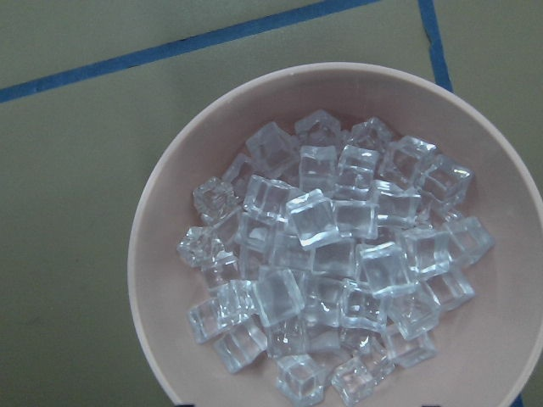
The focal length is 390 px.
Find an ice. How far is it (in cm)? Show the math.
Pixel: (243, 342)
Opposite edges: (222, 359), (262, 331)
Size in the image = sqrt((262 - 222)^2 + (359 - 331)^2) = 49 px
Actual size: about 2.8 cm
Distance from the camera = focal length * actual size / size in the image = 390 * 2.8 / 49 = 22.3 cm
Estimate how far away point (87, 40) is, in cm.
28.9
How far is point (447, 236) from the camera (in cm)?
21.6
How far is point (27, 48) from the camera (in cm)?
29.3
